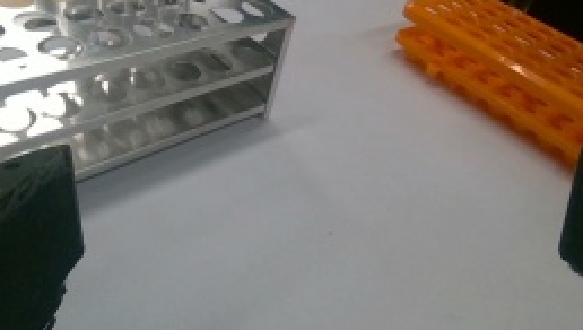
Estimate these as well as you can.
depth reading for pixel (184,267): 8.9 in
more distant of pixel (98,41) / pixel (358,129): pixel (358,129)
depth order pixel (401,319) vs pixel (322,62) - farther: pixel (322,62)
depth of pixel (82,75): 8.0 in
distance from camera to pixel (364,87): 15.5 in
